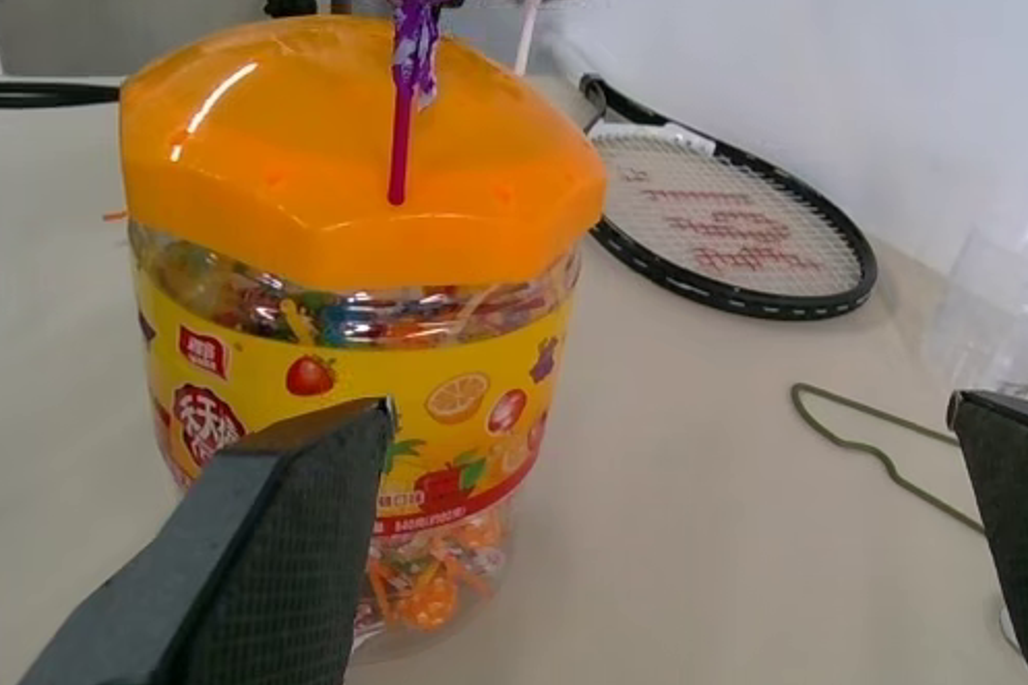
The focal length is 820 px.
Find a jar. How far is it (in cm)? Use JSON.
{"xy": [294, 294], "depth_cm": 23.0}
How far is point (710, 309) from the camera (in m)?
0.604
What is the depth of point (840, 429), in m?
0.518
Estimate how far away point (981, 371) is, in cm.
58.5
